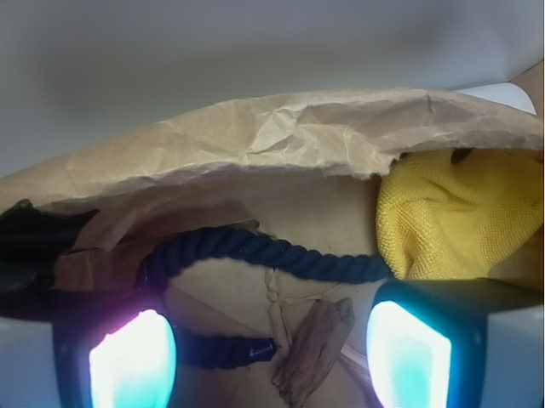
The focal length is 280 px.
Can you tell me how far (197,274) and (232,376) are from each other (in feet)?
0.209

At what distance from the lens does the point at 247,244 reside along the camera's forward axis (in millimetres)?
162

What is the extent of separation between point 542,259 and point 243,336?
7.46 inches

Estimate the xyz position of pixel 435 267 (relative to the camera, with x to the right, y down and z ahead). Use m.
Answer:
(0.097, 0.033, 0.150)

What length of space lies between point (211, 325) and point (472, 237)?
0.168m

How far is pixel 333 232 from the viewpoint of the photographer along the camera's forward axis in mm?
173

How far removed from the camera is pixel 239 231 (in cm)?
16.3

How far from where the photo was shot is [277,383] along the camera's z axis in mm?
159

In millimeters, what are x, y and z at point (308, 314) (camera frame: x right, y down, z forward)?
(30, 64, 167)

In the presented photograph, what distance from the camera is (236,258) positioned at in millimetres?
167

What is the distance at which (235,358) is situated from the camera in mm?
157

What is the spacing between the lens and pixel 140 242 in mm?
158

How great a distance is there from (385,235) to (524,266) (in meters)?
0.098

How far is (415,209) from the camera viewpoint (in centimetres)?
15.6

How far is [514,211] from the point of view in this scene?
15.1cm

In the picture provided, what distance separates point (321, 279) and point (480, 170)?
11.2 centimetres

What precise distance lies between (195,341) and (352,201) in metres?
0.126

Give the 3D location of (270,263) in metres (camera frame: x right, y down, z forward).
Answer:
(0.007, 0.032, 0.165)
